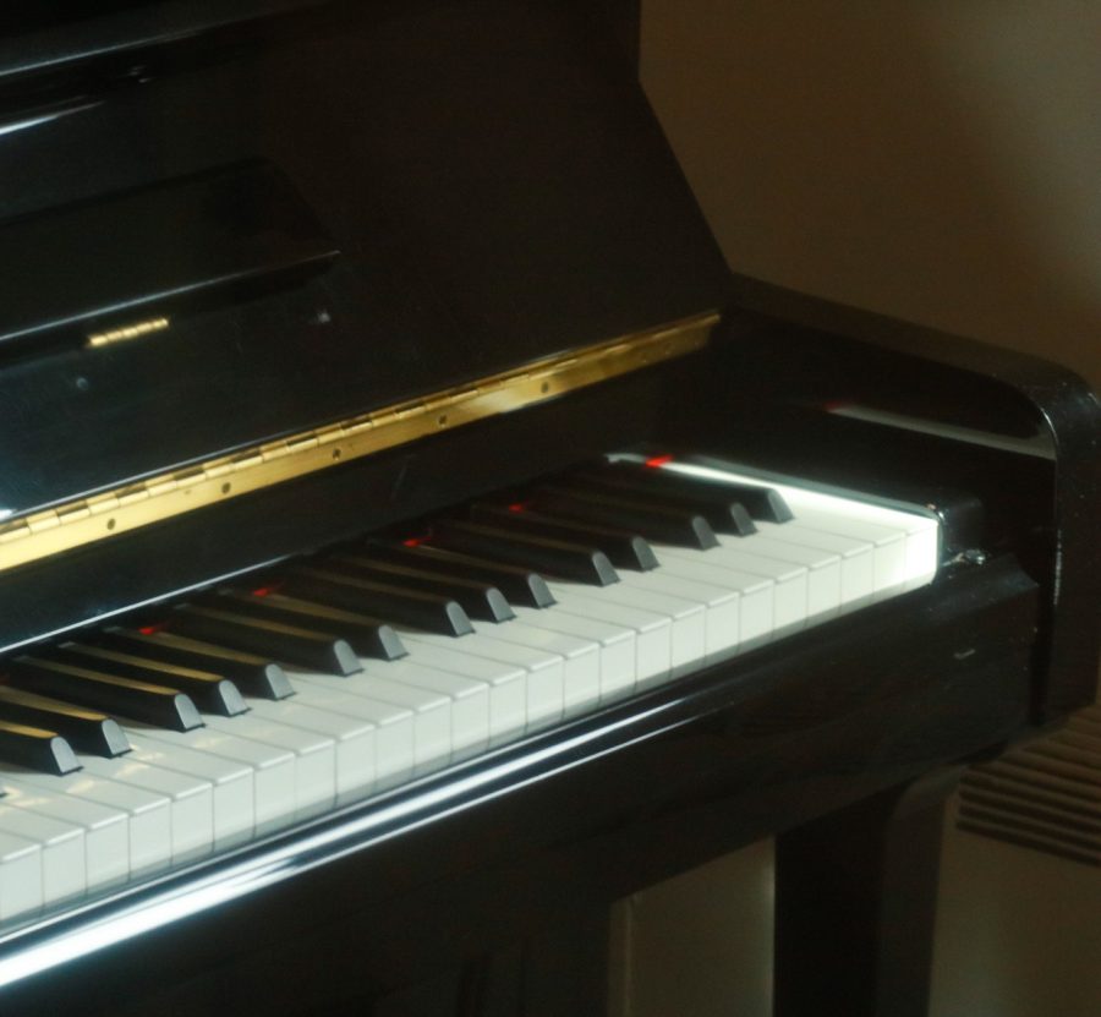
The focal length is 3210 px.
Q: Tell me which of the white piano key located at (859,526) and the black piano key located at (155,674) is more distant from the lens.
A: the white piano key
